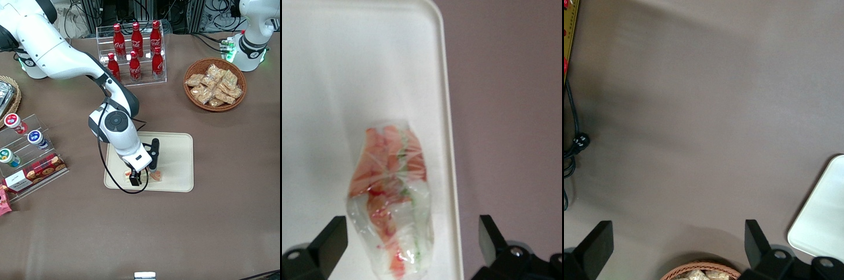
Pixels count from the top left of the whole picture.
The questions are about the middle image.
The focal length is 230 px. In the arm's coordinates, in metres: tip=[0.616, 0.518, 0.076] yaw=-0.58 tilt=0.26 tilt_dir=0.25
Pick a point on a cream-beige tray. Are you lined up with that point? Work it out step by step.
Cream-beige tray: at (310, 70)
Spot straight below the gripper: (411, 208)
Error right in the picture ≈ -0.094 m
Error up in the picture ≈ 0.129 m
Picture right, in the arm's axes = (cos(yaw), sin(yaw)) = (cos(-0.58), sin(-0.58)) = (0.836, -0.548)
Picture up, in the arm's axes = (-sin(yaw), cos(yaw)) = (0.548, 0.836)
Move = error right · picture right + error up · picture up = -0.094 · (0.836, -0.548) + 0.129 · (0.548, 0.836) = (-0.008, 0.159) m
Goal = tip + move = (0.616, 0.518) + (-0.008, 0.159) = (0.608, 0.677) m
Length of the move = √((-0.008)² + 0.159²) = 0.159 m
Lined up (within 0.02 m)? 0.159 ≥ 0.02, so no
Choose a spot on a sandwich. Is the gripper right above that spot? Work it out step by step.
Sandwich: at (390, 198)
Spot straight below the gripper: (411, 208)
Error right in the picture ≈ -0.017 m
Error up in the picture ≈ 0.009 m
Picture right, in the arm's axes = (cos(yaw), sin(yaw)) = (cos(-0.58), sin(-0.58)) = (0.836, -0.548)
Picture up, in the arm's axes = (-sin(yaw), cos(yaw)) = (0.548, 0.836)
Move = error right · picture right + error up · picture up = -0.017 · (0.836, -0.548) + 0.009 · (0.548, 0.836) = (-0.009, 0.017) m
Goal = tip + move = (0.616, 0.518) + (-0.009, 0.017) = (0.607, 0.535) m
Length of the move = √((-0.009)² + 0.017²) = 0.019 m
Lined up (within 0.02 m)? 0.019 < 0.02, so yes
